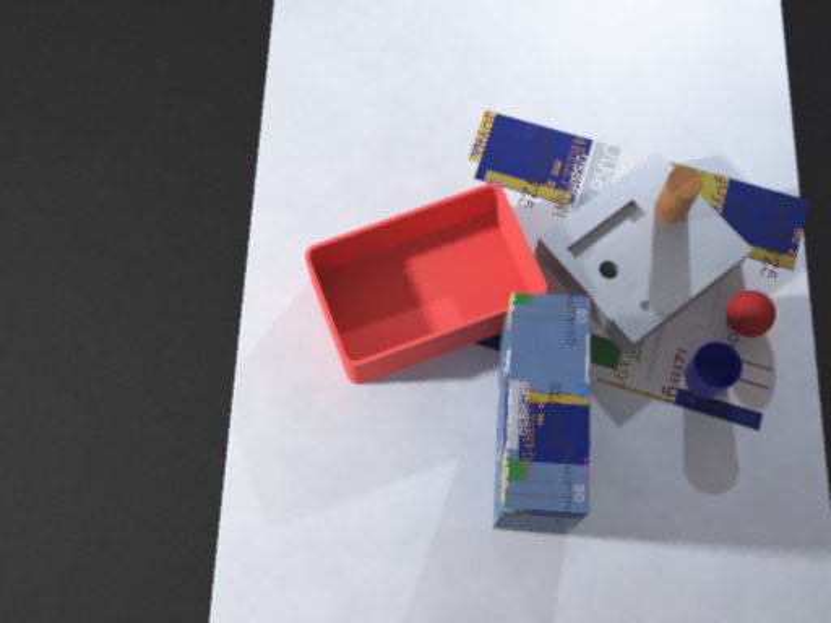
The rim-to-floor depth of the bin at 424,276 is 7 centimeters.
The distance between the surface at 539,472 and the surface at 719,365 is 33 centimeters.
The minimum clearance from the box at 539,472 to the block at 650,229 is 4 centimeters.
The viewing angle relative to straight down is 20 deg.
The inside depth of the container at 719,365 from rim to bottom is 5 centimeters.
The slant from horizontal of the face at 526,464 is 0 deg.
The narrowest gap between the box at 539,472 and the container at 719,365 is 13 centimeters.
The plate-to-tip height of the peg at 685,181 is 7 centimeters.
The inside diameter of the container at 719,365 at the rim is 5 centimeters.
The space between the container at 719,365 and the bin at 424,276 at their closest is 18 centimeters.
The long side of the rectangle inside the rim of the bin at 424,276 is 24 centimeters.
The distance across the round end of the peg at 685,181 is 4 centimeters.
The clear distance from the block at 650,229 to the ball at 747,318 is 3 centimeters.
